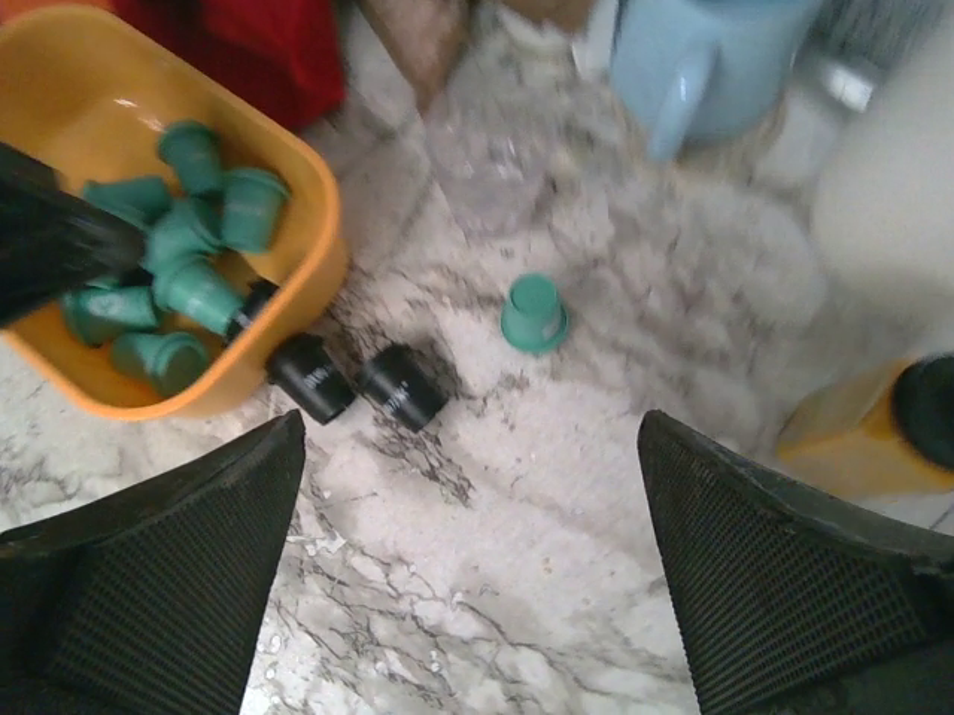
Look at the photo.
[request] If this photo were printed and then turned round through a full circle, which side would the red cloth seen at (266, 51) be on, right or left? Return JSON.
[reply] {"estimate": "left"}
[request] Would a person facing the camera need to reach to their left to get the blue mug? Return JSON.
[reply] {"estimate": "yes"}
